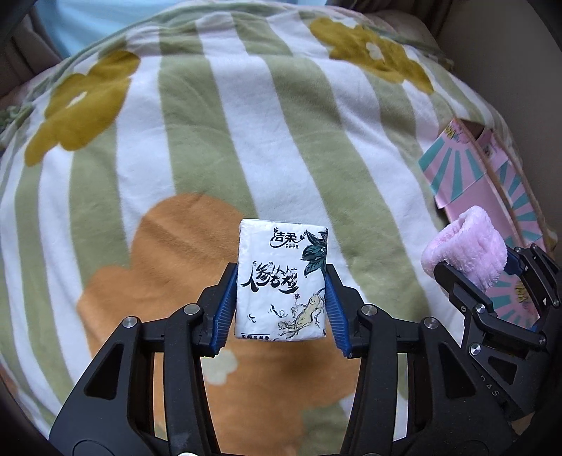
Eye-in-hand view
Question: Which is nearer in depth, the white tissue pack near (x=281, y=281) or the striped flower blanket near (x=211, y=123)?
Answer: The white tissue pack

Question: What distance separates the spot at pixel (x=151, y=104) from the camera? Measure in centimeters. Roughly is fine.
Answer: 20 centimeters

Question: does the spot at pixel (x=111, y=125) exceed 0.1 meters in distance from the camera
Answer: Yes

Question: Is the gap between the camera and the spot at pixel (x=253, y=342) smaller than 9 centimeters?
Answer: No

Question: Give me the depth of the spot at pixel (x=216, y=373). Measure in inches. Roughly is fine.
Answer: 6 inches

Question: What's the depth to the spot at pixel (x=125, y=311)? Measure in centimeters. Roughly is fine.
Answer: 15 centimeters

